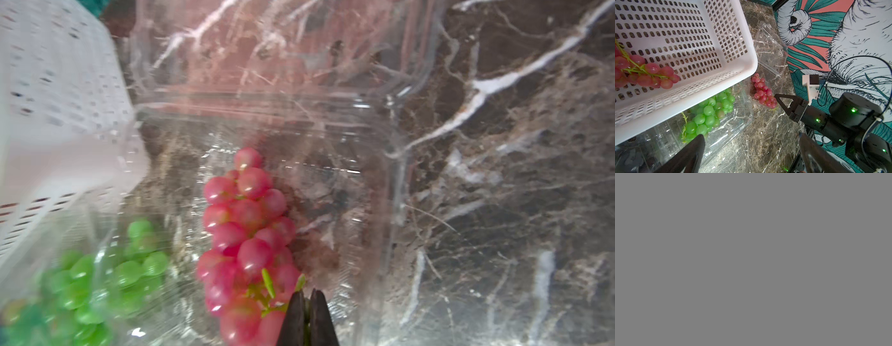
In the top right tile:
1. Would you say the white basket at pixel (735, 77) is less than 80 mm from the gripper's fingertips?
no
